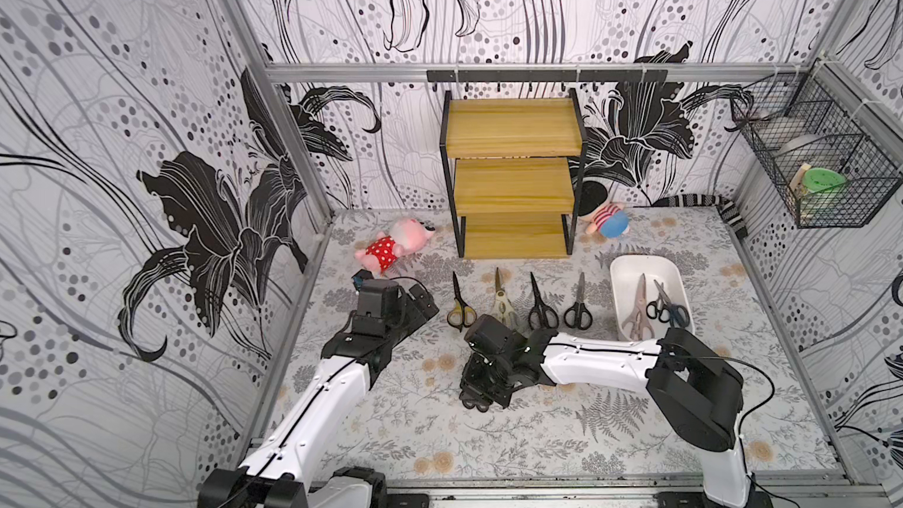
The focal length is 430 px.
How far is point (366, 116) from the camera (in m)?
1.040
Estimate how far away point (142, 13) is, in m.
0.642
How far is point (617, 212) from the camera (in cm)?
115.2
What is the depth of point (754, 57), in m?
0.939
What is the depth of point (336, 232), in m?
1.191
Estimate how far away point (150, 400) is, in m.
0.677
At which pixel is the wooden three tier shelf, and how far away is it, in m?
(512, 164), 1.134 m
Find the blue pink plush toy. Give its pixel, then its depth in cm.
(611, 221), 113.8 cm
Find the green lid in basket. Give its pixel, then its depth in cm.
(815, 180), 81.0 cm
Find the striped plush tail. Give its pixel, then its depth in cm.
(727, 207), 123.4 cm
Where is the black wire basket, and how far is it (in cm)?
(832, 161), 91.2 cm
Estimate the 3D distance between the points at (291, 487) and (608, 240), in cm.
92.5
